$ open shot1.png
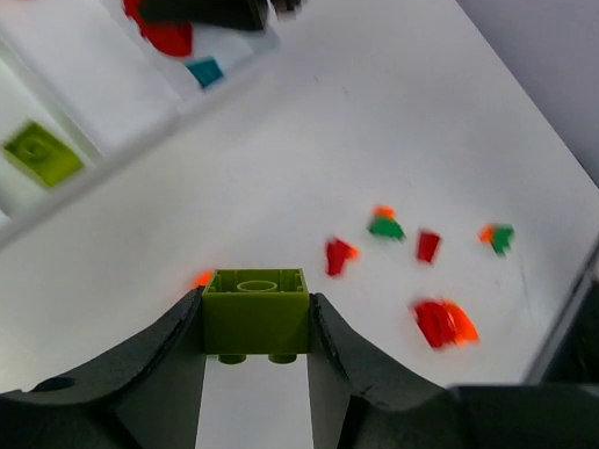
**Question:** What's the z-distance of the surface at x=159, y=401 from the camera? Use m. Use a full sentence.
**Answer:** The camera sees the surface at x=159, y=401 at a depth of 0.081 meters.

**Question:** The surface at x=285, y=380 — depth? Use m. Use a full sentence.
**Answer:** The estimated depth of the surface at x=285, y=380 from the camera is 0.385 meters.

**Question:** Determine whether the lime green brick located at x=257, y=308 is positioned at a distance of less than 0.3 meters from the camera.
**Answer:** yes

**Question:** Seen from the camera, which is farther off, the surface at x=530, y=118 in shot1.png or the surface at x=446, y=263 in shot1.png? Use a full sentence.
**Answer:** Looking at the surface at x=530, y=118 in shot1.png and the surface at x=446, y=263 in shot1.png, the one further back is the surface at x=530, y=118 in shot1.png.

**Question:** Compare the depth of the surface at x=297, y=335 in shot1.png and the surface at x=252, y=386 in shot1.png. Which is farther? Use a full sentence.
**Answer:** Looking at the surface at x=297, y=335 in shot1.png and the surface at x=252, y=386 in shot1.png, the one further back is the surface at x=252, y=386 in shot1.png.

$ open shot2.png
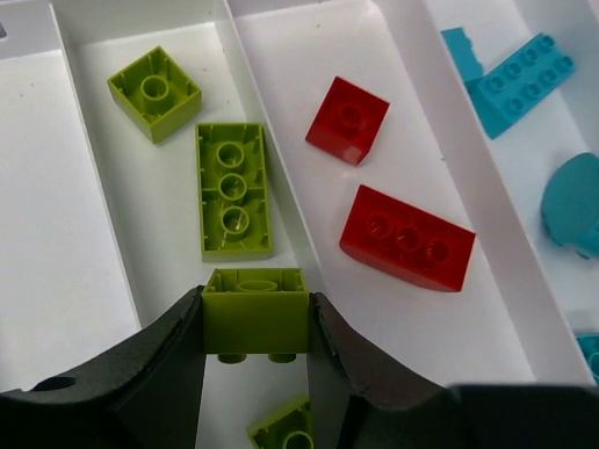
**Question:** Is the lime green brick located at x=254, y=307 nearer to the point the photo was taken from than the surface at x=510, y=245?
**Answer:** yes

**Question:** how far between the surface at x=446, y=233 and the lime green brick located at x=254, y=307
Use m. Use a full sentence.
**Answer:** The distance of the surface at x=446, y=233 from the lime green brick located at x=254, y=307 is about 0.130 meters.

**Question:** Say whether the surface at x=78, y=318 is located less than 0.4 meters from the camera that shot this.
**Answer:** yes

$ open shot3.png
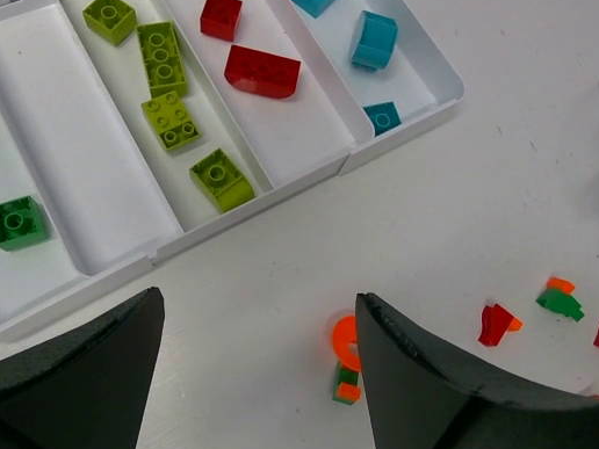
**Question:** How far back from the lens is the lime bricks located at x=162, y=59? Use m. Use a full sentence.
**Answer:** The photo places the lime bricks located at x=162, y=59 at a depth of 0.401 meters.

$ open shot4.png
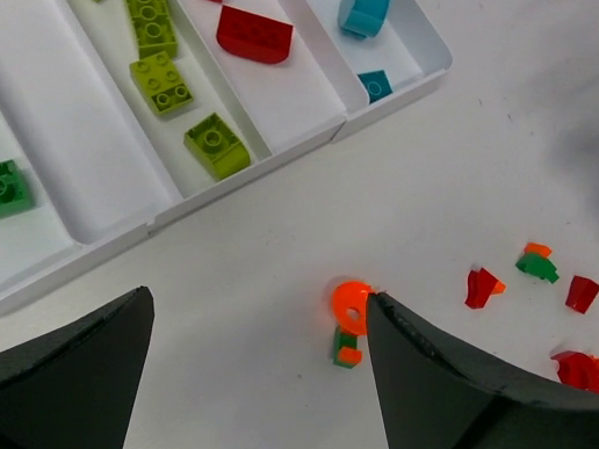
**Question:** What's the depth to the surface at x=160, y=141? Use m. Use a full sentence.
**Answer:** The surface at x=160, y=141 sits 0.366 meters from the camera.

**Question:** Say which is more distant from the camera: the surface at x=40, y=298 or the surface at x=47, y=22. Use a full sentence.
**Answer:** Of the surface at x=40, y=298 and the surface at x=47, y=22, the one farther from the camera is the surface at x=47, y=22.

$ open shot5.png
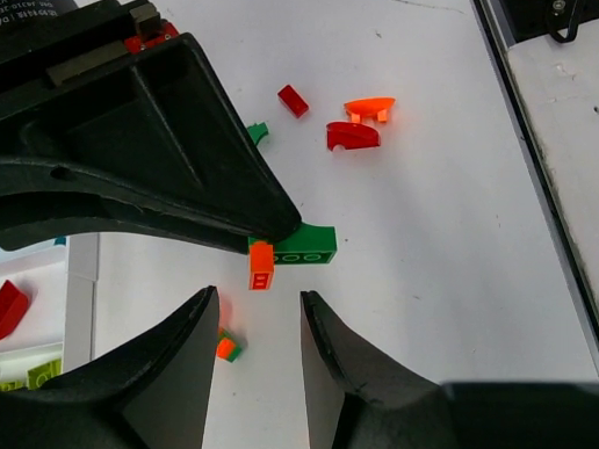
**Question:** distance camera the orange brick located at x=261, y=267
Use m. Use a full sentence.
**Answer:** The z-distance from the camera to the orange brick located at x=261, y=267 is 0.154 meters.

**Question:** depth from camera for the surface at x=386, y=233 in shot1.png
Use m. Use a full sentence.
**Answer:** The photo places the surface at x=386, y=233 in shot1.png at a depth of 0.462 meters.

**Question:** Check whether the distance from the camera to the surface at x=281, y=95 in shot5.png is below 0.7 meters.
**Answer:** yes

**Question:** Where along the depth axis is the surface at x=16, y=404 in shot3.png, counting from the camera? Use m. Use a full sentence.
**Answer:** The surface at x=16, y=404 in shot3.png is at a depth of 0.063 meters.

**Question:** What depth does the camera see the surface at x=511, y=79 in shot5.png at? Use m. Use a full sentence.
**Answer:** The camera sees the surface at x=511, y=79 in shot5.png at a depth of 0.420 meters.

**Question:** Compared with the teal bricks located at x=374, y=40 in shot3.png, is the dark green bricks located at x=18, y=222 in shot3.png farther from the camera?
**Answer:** no

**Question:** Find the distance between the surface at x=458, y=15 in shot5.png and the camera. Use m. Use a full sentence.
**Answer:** The photo places the surface at x=458, y=15 in shot5.png at a depth of 0.459 meters.

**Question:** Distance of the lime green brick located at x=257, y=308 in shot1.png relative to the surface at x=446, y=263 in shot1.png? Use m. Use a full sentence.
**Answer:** The surface at x=446, y=263 in shot1.png and the lime green brick located at x=257, y=308 in shot1.png sit about 0.414 meters from each other.

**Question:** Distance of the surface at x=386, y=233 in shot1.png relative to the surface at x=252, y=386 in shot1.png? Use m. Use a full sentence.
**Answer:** The real-world distance between the surface at x=252, y=386 in shot1.png and the surface at x=386, y=233 in shot1.png is approximately 0.200 meters.

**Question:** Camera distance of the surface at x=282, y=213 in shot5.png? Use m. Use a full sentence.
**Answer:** The surface at x=282, y=213 in shot5.png lies at roughly 0.164 meters from the camera.

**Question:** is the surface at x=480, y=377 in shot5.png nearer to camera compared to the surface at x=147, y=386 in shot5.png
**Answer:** no

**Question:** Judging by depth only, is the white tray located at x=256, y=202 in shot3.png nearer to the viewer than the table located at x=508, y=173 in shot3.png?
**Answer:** yes

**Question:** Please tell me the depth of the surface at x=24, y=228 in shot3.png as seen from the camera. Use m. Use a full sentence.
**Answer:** Looking through the camera, the surface at x=24, y=228 in shot3.png is about 0.333 meters away.

